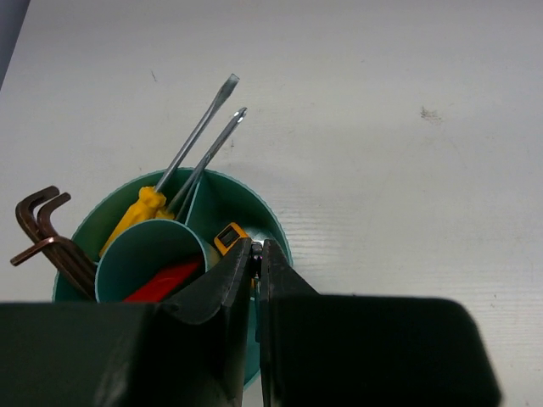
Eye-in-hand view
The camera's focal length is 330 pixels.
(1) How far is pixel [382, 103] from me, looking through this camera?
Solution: Around 32.7 cm
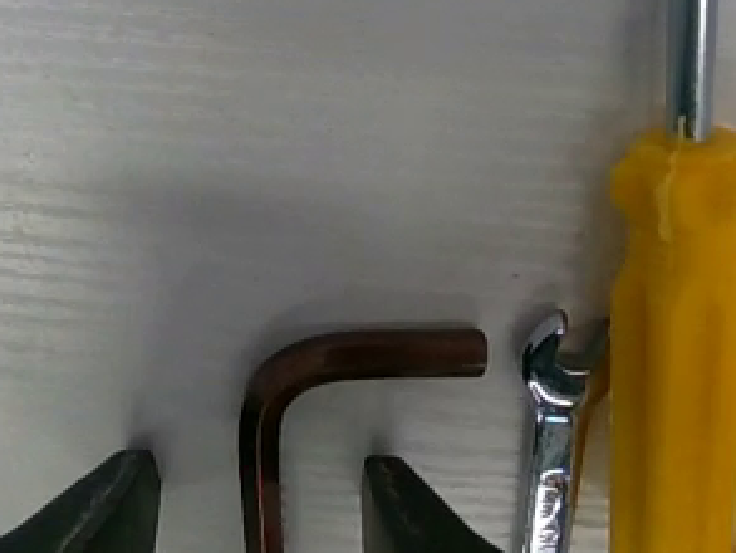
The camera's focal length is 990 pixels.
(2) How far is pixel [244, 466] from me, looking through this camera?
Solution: Around 14.2 cm
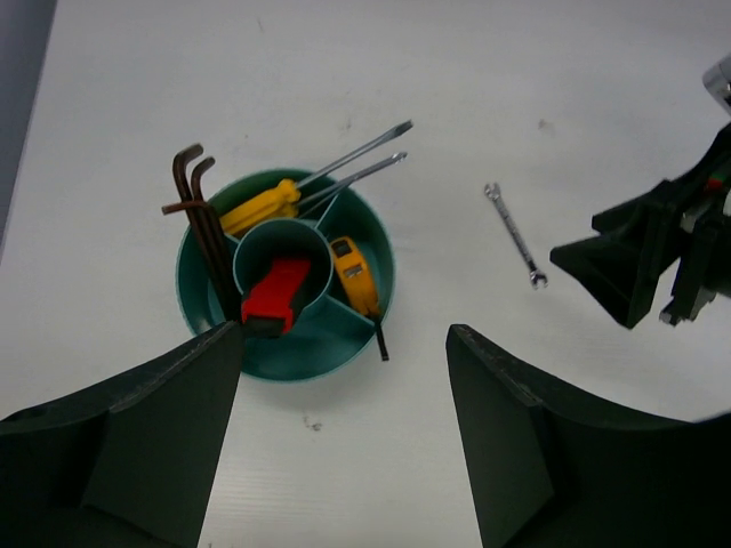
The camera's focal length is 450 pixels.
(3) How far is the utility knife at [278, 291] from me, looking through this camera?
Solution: Around 25.4 cm
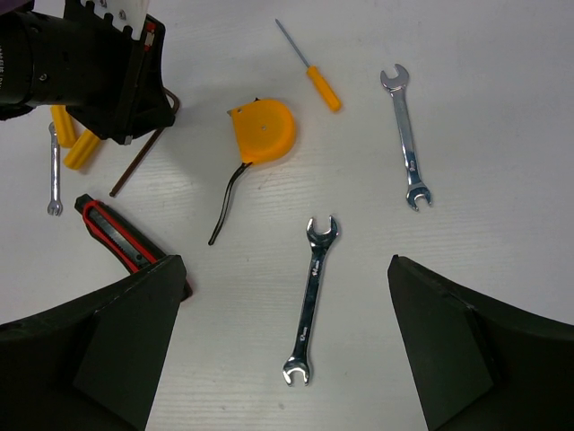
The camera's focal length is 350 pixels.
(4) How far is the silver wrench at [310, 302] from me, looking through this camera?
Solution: Around 30.8 cm
